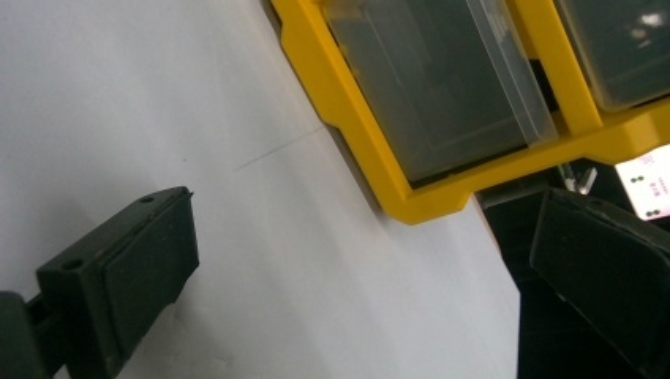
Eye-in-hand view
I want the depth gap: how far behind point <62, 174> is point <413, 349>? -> About 0.103 meters.
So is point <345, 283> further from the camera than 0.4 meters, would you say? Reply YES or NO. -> NO.
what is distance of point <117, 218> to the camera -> It's about 0.062 meters away.
